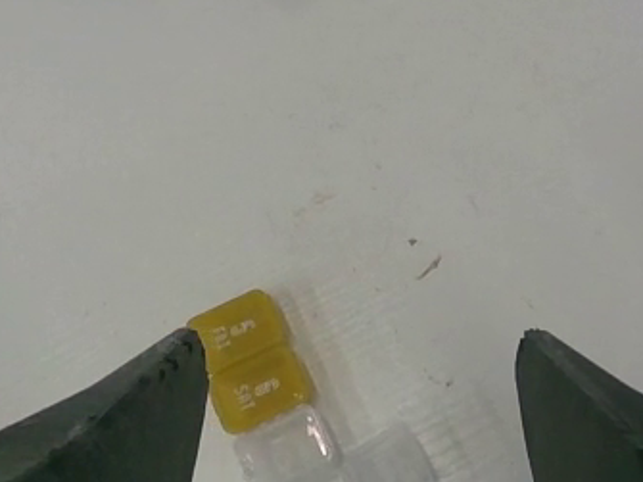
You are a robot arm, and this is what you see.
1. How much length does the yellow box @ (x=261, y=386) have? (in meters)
Estimated 0.042 m.
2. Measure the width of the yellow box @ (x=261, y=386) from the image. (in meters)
0.028 m, roughly.
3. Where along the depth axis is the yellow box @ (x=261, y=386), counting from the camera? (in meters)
Roughly 0.331 m from the viewpoint.
